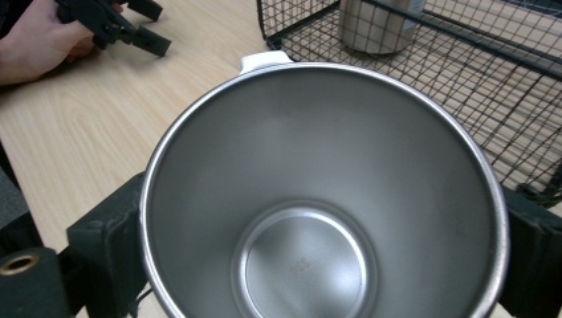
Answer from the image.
Q: For this image, determine the depth of point (301, 21). No need to be exact. Use a full sentence.
A: The camera's distance to point (301, 21) comes out to 386 millimeters.
Q: please estimate depth for the mug seen at (318, 199)
No need to be exact. Use a full sentence. Don't guess: give 'not visible' if it isn't shown.
A: The mug seen at (318, 199) has a depth from the camera of 111 millimeters.
